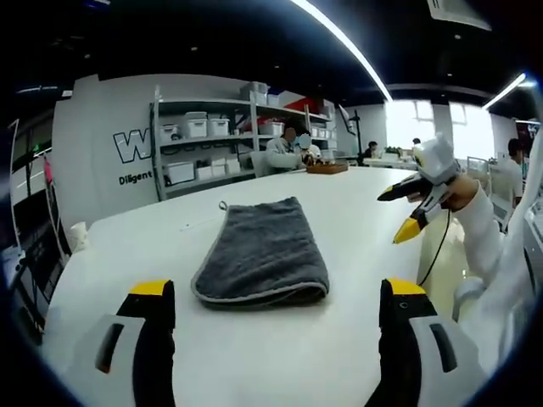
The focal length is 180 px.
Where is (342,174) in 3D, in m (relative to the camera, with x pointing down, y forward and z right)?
(-0.233, 1.337, 0.531)

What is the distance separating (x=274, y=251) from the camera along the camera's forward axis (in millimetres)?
304

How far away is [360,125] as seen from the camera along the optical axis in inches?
216.39

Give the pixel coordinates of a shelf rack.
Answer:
[212,140]

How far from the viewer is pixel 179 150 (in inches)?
94.76

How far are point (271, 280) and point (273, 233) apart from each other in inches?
6.05

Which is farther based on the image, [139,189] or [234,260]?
[139,189]

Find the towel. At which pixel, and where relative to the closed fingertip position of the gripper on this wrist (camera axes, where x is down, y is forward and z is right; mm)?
(261, 253), offset (35, 179, -20)

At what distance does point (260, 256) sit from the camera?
0.292 metres

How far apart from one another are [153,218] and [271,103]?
3018 millimetres

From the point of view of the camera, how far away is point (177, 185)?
2070 mm

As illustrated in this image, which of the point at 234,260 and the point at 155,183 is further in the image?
the point at 155,183

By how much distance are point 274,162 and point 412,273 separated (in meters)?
1.582

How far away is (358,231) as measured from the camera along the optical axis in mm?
396

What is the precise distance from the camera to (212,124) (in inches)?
83.52

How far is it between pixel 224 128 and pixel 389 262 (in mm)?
2478

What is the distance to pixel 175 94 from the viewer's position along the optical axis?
7.062 ft

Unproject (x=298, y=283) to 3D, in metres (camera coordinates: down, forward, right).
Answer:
(0.098, 0.206, 0.029)

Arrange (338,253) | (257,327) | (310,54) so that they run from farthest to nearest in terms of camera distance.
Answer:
(310,54)
(338,253)
(257,327)
